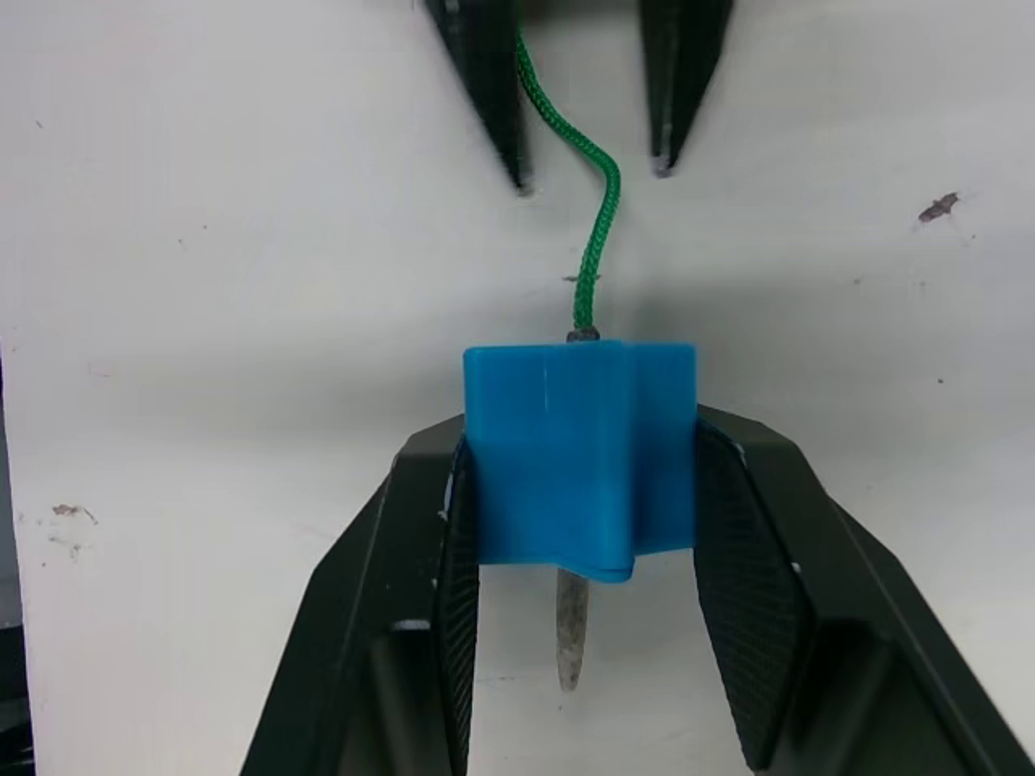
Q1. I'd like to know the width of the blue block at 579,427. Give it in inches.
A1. 1.1 in

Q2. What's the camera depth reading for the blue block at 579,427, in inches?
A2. 3.1 in

